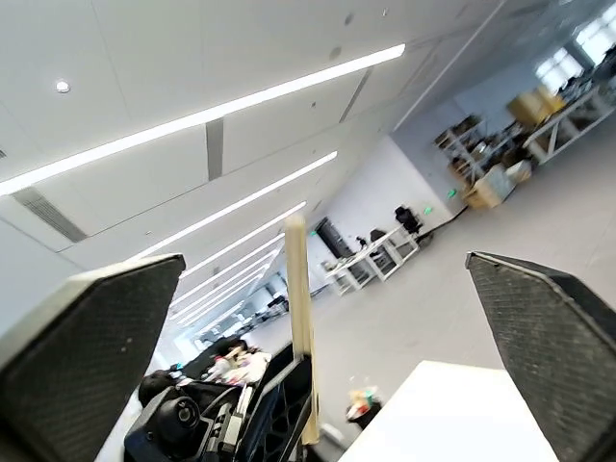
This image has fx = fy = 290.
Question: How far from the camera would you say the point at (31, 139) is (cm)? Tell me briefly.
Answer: Relative to the camera, the point at (31, 139) sits at a depth of 168.8 cm.

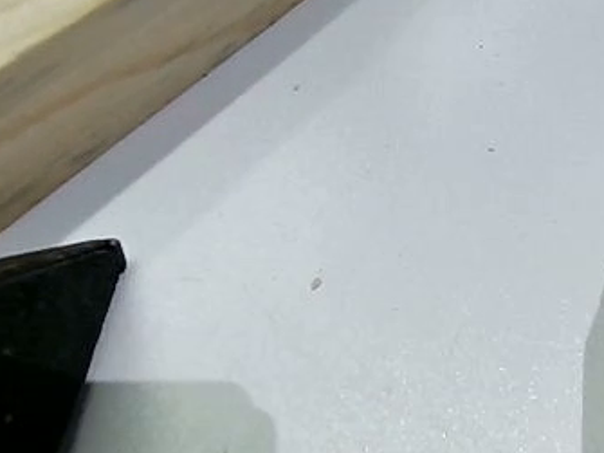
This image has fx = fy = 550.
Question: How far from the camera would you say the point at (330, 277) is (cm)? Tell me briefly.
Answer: Relative to the camera, the point at (330, 277) sits at a depth of 10.3 cm.

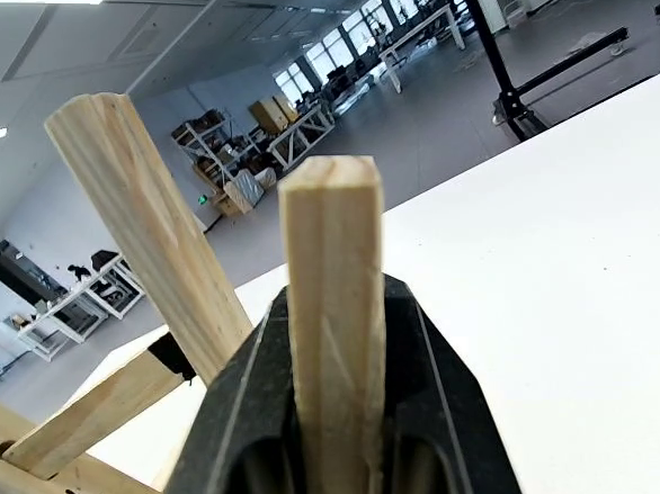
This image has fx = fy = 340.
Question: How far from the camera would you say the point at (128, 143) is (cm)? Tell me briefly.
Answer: Relative to the camera, the point at (128, 143) sits at a depth of 13.8 cm.

